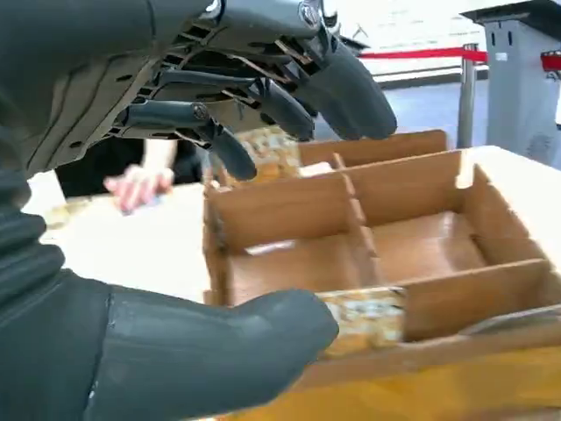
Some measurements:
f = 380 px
Q: What distance is the surface at (469, 263) from the camera at?
1. 270 mm
2. 549 mm
3. 1113 mm
A: 1.
Q: Estimate how far from the lens the surface at (488, 289) is.
1. 430 mm
2. 1700 mm
3. 855 mm
4. 216 mm
A: 4.
Q: Give the depth of the surface at (273, 278) relative to the camera.
1. 159 mm
2. 269 mm
A: 2.
Q: Estimate the real-world distance between the surface at (469, 263) and the surface at (268, 195).
1. 154 mm
2. 70 mm
3. 32 mm
4. 338 mm
A: 1.
Q: Tell me the distance from the camera to the surface at (502, 273).
1. 134 mm
2. 212 mm
A: 2.
Q: Does the surface at (299, 269) fall at a range of less than 400 mm from the camera?
1. No
2. Yes
A: 2.
Q: what is distance of the surface at (268, 195) to the camera
1. 273 mm
2. 738 mm
3. 449 mm
A: 1.
Q: What's the length of the vector from the surface at (488, 289) to the surface at (420, 270)?
1. 57 mm
2. 84 mm
A: 1.
